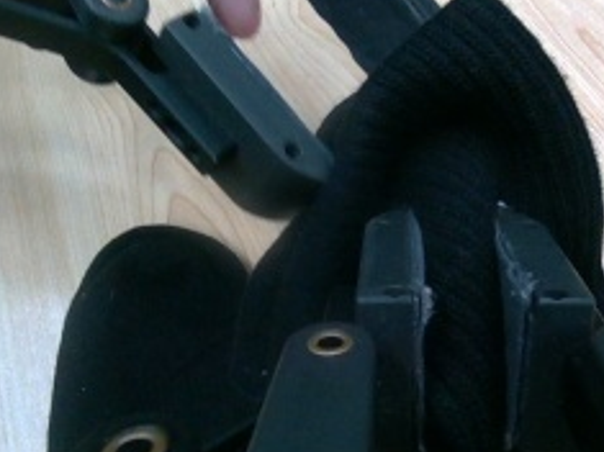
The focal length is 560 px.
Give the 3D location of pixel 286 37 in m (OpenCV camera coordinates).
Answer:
(-0.007, -0.099, 0.299)

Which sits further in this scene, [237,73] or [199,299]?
[199,299]

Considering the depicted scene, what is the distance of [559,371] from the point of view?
67 millimetres

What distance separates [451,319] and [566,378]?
0.018 meters

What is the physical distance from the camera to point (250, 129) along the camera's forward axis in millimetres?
96

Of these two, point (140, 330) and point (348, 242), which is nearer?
point (348, 242)

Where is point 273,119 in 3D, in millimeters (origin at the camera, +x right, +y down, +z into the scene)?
(-4, -18, 97)

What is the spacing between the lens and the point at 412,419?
0.247 feet

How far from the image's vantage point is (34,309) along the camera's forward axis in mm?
230

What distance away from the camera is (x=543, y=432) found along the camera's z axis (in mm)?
71

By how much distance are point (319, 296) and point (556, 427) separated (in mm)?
42

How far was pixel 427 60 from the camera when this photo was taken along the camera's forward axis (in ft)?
0.271

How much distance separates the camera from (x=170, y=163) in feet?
0.858

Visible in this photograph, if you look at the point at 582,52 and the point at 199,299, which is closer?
the point at 199,299

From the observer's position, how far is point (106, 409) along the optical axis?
196 millimetres

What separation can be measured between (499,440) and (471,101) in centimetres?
5.0

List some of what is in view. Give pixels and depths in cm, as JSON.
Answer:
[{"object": "black sock", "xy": [494, 106], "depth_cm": 8.1}]

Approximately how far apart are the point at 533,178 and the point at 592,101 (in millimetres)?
209
